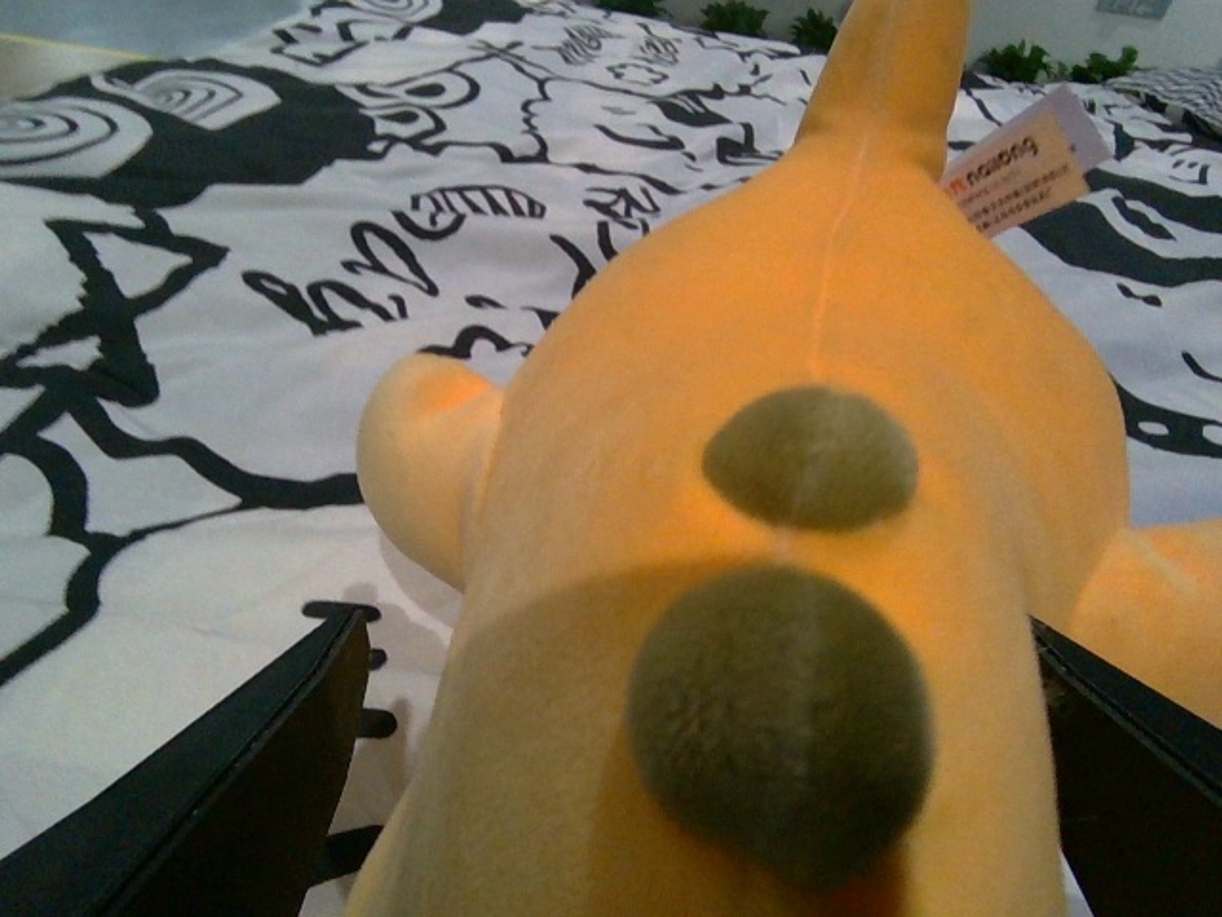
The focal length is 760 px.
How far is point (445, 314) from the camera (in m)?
0.33
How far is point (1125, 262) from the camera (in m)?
0.49
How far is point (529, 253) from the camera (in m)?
0.38
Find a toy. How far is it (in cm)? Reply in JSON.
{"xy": [823, 266], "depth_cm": 12.2}
